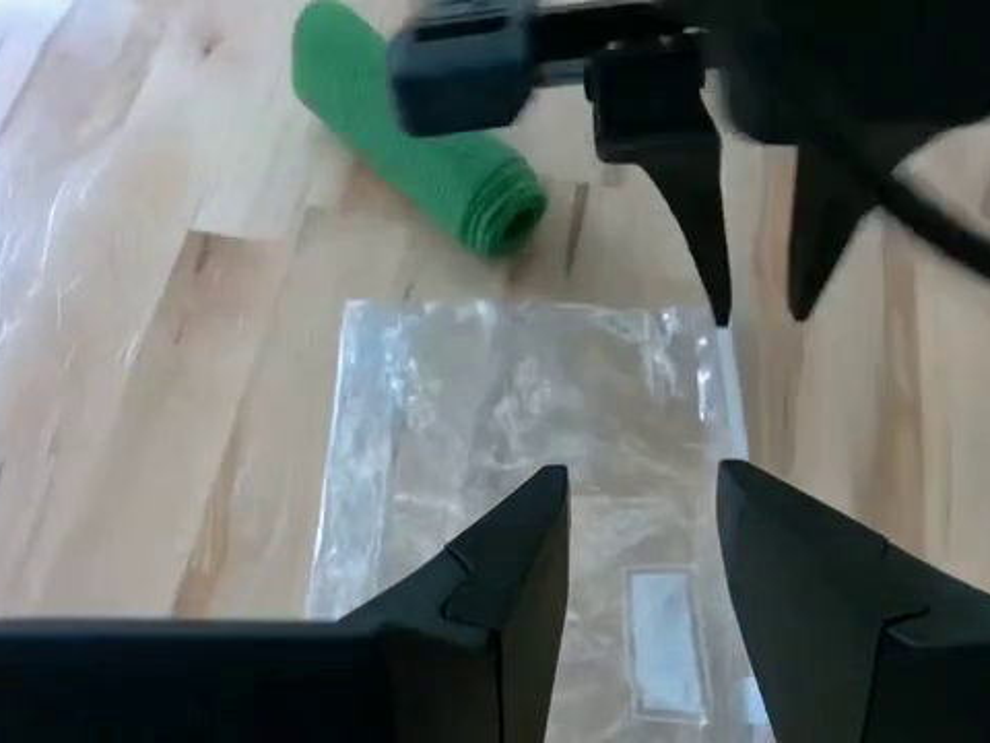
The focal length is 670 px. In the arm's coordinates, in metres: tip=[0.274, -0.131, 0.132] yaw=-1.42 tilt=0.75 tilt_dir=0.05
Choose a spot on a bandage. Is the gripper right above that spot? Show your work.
Bandage: pixel (432, 172)
Going straight down, the gripper lands at: (581, 581)
Offset right in the image ≈ -0.060 m
Offset up in the image ≈ 0.145 m
Image right, in the arm's axes = (cos(yaw), sin(yaw)) = (cos(-1.42), sin(-1.42)) = (0.150, -0.989)
Image up, in the arm's axes = (-sin(yaw), cos(yaw)) = (0.989, 0.150)
Move = offset right · image right + offset up · image up = -0.060 · (0.150, -0.989) + 0.145 · (0.989, 0.150) = (0.134, 0.081) m
Goal = tip + move = (0.274, -0.131) + (0.134, 0.081) = (0.408, -0.050) m
Distance to move = √(0.134² + 0.081²) = 0.157 m
Lined up (within 0.02 m)? 0.157 ≥ 0.02, so no
